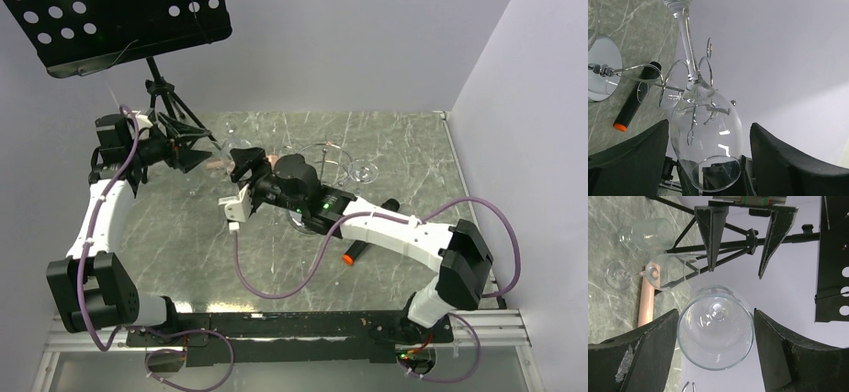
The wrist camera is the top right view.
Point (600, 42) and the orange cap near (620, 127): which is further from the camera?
The orange cap near (620, 127).
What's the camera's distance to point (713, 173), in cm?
20.3 centimeters.
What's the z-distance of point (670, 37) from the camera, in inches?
31.2 inches.
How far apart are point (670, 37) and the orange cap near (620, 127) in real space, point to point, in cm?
42.2 centimeters.
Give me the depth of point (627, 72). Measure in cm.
55.0 centimeters.
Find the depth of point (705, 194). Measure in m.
0.279 meters.
